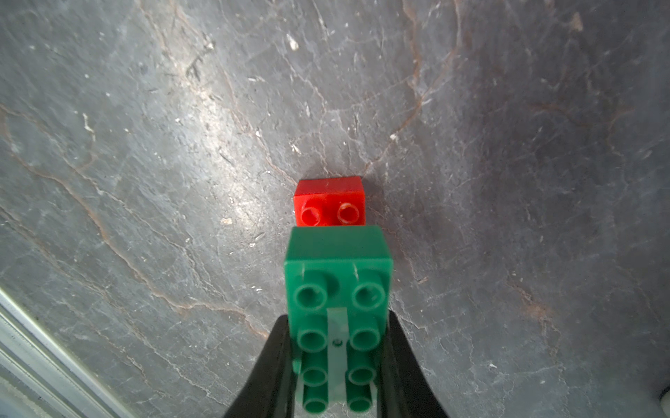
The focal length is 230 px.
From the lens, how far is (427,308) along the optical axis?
148 millimetres

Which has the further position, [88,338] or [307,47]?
[88,338]

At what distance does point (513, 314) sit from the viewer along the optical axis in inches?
5.87

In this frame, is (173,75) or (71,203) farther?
(71,203)

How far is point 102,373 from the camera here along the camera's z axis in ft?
0.595

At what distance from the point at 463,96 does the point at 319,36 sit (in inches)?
2.52

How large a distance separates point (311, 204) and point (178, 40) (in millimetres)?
81

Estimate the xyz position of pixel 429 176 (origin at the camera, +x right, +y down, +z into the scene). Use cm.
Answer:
(4.8, -1.2, 11.3)

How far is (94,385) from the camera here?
0.188 meters

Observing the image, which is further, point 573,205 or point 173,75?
point 573,205

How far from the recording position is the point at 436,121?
103mm

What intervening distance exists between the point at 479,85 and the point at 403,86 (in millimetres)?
31

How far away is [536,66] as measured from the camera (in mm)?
94

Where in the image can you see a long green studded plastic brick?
[337,268]

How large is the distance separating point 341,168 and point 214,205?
0.224 ft

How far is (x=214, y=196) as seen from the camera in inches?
4.73

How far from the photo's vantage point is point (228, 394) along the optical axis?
19.0 cm

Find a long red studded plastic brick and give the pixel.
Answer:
[329,199]

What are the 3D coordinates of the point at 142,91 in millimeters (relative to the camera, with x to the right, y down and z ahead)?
(-81, -44, 101)
